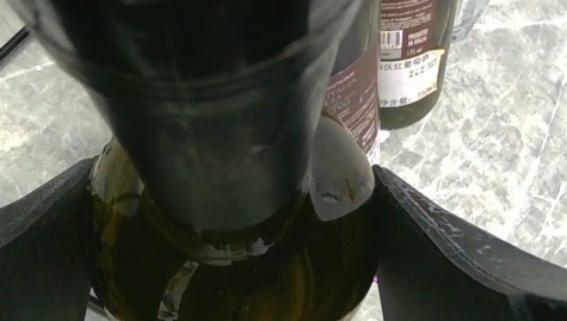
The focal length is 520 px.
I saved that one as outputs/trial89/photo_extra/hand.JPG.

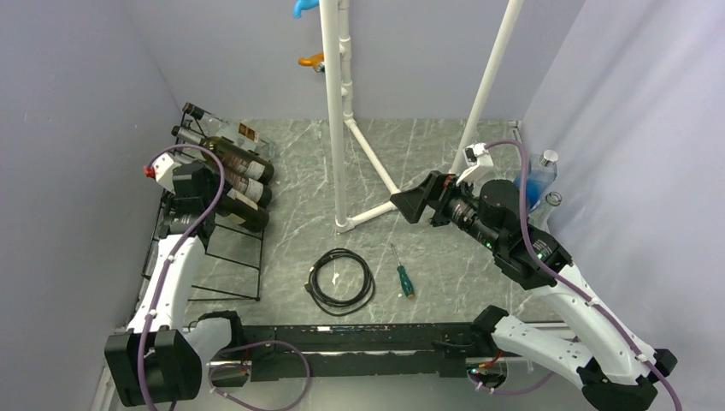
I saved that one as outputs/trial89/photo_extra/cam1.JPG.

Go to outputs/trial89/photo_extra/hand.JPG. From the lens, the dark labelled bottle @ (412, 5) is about 24.2 cm away.
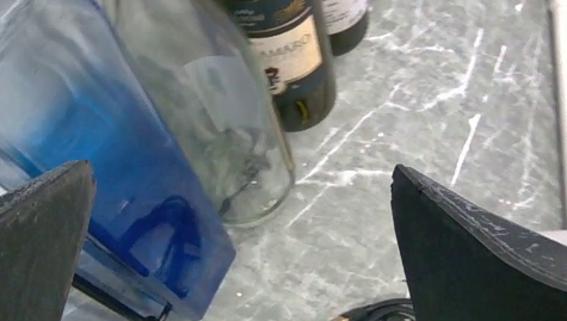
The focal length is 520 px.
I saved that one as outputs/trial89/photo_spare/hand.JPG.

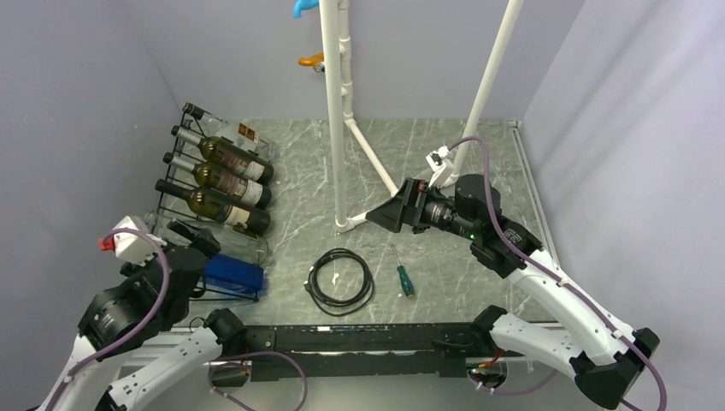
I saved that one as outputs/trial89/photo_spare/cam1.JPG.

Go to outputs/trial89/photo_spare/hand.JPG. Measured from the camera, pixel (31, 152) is 17.6 cm away.
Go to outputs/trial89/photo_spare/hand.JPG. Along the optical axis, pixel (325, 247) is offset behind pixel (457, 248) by 36.2 cm.
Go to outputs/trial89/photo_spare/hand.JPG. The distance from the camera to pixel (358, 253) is 48.0 cm.
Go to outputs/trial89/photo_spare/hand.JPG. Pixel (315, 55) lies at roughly 36.5 cm from the camera.
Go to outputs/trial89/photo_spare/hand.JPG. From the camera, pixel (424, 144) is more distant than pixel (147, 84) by 28.0 cm.
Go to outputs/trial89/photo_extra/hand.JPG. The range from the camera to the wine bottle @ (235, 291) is 12.1 cm.
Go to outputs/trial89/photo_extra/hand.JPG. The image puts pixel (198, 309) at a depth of 12.1 cm.
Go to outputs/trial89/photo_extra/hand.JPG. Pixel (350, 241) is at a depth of 12.6 cm.
